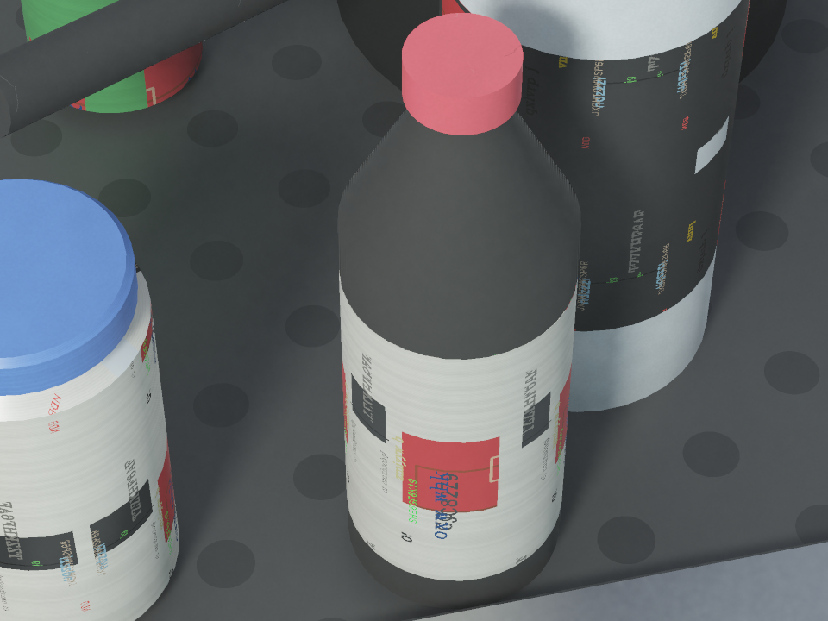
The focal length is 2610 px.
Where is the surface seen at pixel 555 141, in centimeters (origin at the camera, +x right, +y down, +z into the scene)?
(3.9, -4.7, 73.1)

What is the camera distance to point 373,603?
2.550ft

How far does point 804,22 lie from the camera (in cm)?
93.6

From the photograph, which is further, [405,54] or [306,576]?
[306,576]

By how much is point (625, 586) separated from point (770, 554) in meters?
0.045

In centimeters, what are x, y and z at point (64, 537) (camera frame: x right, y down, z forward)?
(-9.6, 6.3, 72.0)

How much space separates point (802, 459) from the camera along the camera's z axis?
811 millimetres

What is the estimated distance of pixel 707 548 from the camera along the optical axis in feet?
2.592

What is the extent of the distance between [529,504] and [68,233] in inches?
6.16

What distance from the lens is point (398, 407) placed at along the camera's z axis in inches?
27.88

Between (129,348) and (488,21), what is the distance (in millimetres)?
130

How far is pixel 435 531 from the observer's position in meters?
0.746

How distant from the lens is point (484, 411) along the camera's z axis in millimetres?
704

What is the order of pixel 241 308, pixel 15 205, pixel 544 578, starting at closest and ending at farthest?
pixel 15 205
pixel 544 578
pixel 241 308

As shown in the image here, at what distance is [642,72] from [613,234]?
2.56 inches

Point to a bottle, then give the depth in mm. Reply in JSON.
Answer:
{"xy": [457, 328], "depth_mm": 676}

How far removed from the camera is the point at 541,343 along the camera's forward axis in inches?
27.31

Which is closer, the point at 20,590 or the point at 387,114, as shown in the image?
the point at 20,590
